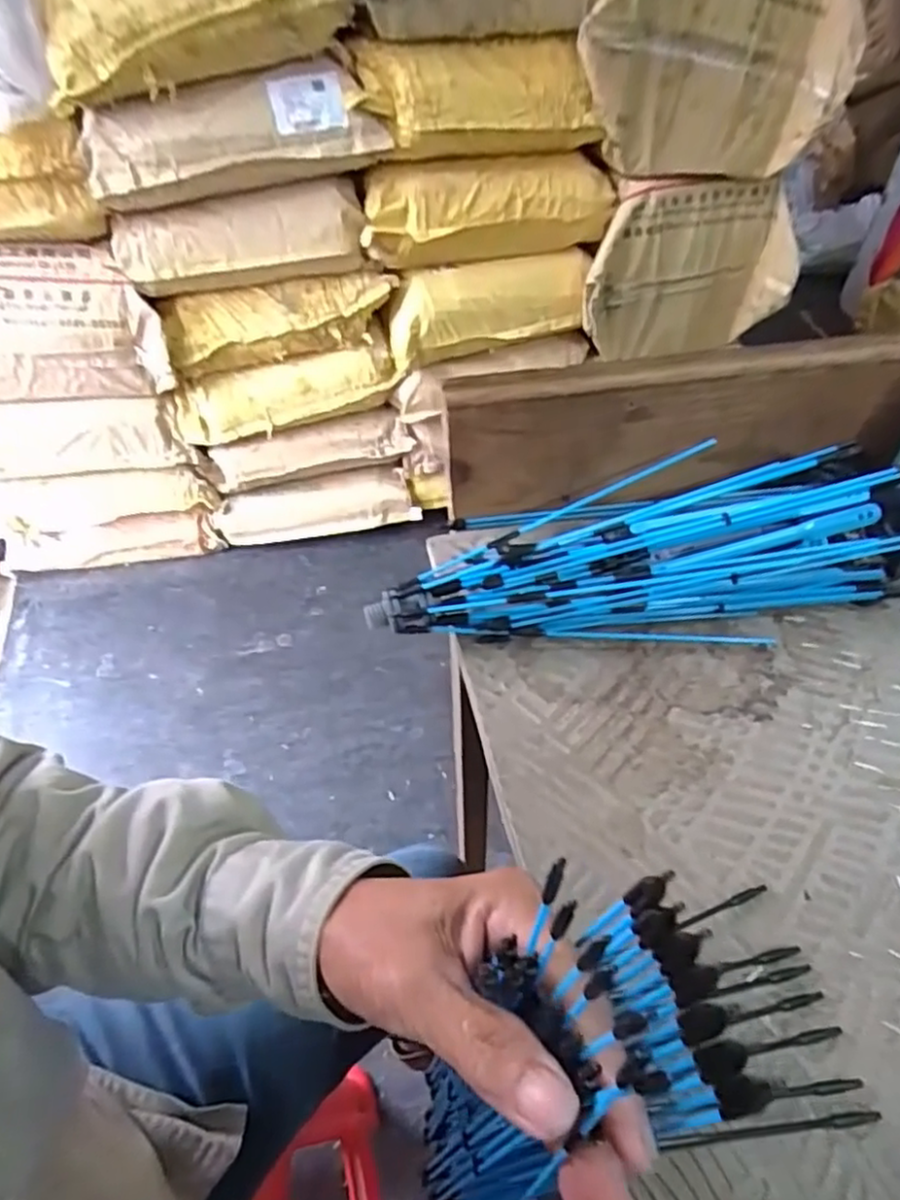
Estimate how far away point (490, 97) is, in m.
1.024
